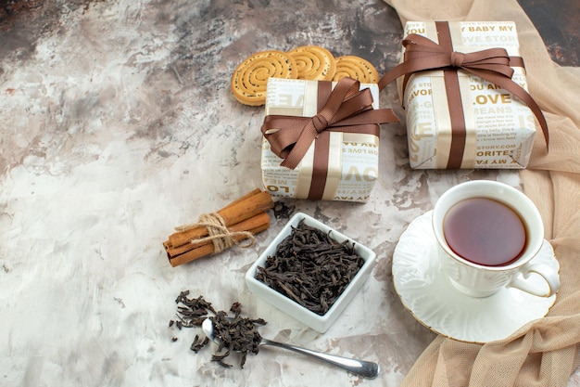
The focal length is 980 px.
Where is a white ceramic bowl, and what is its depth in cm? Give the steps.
Pixel: (293, 304)
Endpoints: (247, 284), (370, 272)
Size in the image = √((370 - 247)² + (284 - 272)²) = 124 px
Real size ≈ 9.3 cm
Depth = focal length · real size / size in the image = 980 · 9.3 / 124 = 73.5 cm
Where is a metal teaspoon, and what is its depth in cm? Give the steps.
Pixel: (320, 355)
Endpoints: (201, 326), (377, 370)
Size in the image = √((377 - 201)² + (370 - 326)²) = 181 px
Real size ≈ 13.5 cm
Depth = focal length · real size / size in the image = 980 · 13.5 / 181 = 73.1 cm
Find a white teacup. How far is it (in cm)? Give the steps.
Pixel: (495, 274)
Endpoints: (448, 189), (540, 296)
Size in the image = √((540 - 448)² + (296 - 189)²) = 141 px
Real size ≈ 10.1 cm
Depth = focal length · real size / size in the image = 980 · 10.1 / 141 = 70.2 cm
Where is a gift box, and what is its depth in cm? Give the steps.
Pixel: (466, 96)
Endpoints: (435, 23), (496, 168)
Size in the image = √((496 - 435)² + (168 - 23)²) = 157 px
Real size ≈ 13.0 cm
Depth = focal length · real size / size in the image = 980 · 13.0 / 157 = 81.1 cm
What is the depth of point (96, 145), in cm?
84.9
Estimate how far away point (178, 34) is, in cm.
91.6
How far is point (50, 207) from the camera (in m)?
0.813
